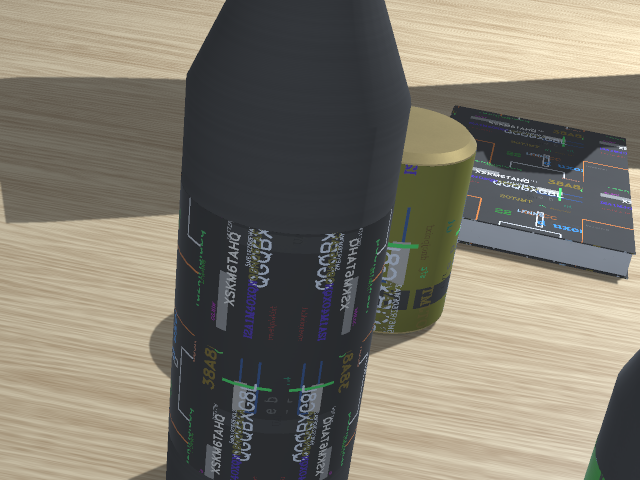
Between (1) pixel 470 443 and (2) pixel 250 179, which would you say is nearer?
(2) pixel 250 179

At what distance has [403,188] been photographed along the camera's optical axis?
489mm

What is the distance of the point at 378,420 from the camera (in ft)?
1.548

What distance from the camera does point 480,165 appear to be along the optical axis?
71.1cm

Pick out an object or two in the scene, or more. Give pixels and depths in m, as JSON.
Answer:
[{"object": "book", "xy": [548, 193], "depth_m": 0.682}]

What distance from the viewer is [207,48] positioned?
31.1 cm

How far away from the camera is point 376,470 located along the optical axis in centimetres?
44.1

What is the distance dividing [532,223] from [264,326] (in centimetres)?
34.8

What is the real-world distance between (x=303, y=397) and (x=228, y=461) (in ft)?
0.133

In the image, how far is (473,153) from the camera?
0.503 meters

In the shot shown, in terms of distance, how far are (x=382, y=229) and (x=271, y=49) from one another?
0.076 metres

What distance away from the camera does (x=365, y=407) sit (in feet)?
1.573

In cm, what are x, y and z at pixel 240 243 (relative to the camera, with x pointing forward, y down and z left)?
(31.7, 0.1, 2.6)

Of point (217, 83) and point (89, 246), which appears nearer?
point (217, 83)

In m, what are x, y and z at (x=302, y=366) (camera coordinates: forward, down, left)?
(0.339, 0.044, 0.006)

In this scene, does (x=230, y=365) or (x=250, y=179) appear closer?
(x=250, y=179)

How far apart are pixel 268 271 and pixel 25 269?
0.279m

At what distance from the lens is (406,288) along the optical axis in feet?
1.702
